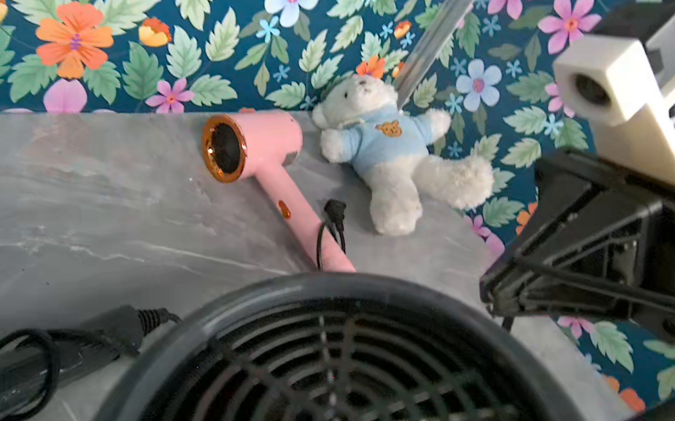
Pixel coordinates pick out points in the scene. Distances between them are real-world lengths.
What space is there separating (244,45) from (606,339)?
2.317ft

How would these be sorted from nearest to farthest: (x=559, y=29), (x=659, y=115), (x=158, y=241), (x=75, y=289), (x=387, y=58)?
(x=659, y=115) → (x=75, y=289) → (x=158, y=241) → (x=559, y=29) → (x=387, y=58)

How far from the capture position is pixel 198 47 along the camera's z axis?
1.737ft

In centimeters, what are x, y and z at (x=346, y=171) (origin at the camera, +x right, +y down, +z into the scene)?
(1.4, -6.0, 68.6)

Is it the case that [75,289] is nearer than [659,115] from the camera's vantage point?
No

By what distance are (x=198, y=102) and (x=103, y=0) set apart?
183 mm

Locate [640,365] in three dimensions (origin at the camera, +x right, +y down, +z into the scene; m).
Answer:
(0.469, 0.222, 0.686)

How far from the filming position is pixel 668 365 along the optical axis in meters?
0.660

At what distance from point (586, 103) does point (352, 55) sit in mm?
565

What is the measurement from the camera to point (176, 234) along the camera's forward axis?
0.447m

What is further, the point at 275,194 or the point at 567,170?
the point at 275,194

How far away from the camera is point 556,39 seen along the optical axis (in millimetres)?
686

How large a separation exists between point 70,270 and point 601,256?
38.6 centimetres

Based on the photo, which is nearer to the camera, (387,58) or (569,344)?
(569,344)

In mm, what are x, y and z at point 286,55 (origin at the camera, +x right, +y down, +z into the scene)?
(-77, -218, 627)

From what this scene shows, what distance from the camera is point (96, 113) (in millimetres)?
504

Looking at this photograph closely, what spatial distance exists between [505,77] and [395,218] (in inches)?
14.92

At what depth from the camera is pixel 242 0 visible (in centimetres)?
51.6

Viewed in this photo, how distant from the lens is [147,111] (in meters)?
0.552

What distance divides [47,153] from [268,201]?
23.4 cm

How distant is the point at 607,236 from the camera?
0.692 ft

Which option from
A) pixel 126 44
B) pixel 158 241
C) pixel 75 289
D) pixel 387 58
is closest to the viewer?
pixel 75 289

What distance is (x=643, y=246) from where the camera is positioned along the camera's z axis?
0.212 m
